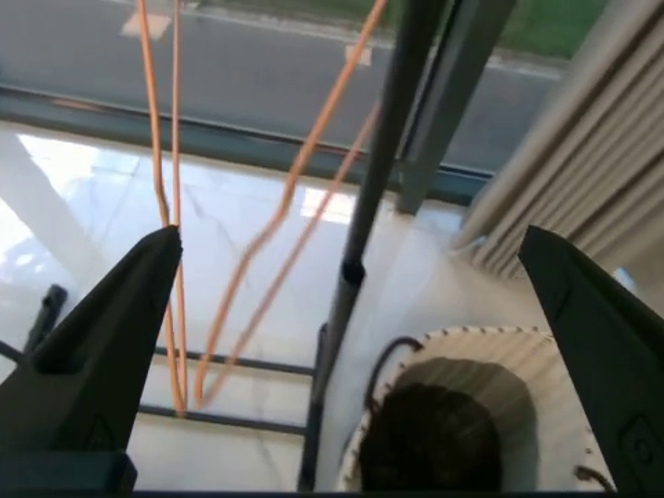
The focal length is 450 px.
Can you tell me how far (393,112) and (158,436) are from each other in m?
1.02

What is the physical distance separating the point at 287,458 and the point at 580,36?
3.804 feet

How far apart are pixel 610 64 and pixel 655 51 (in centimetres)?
6.3

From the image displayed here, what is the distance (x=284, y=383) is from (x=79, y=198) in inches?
32.33

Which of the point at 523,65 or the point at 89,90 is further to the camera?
the point at 89,90

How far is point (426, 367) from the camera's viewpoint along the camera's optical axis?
0.93 metres

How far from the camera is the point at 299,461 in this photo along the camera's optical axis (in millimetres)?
1052

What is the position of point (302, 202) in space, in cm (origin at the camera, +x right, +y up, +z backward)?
(-9.2, 14.2, -137.6)

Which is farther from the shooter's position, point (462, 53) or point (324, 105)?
point (324, 105)

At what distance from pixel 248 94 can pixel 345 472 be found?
103.4cm

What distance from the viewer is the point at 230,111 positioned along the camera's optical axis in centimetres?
135.0

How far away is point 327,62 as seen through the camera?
1.16 m

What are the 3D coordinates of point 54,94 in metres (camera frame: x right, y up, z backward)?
(-0.888, 0.495, -1.383)

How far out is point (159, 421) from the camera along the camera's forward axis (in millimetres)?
1054

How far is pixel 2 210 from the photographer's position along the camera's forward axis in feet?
4.10

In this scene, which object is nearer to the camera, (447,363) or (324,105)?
(447,363)

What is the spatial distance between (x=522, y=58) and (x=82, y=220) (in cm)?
124.0

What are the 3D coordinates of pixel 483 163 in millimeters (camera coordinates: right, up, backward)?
(457, 257, -1369)

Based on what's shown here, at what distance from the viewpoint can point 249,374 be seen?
3.708 feet

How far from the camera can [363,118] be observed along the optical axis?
4.307 feet

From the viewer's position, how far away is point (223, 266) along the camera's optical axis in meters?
1.25
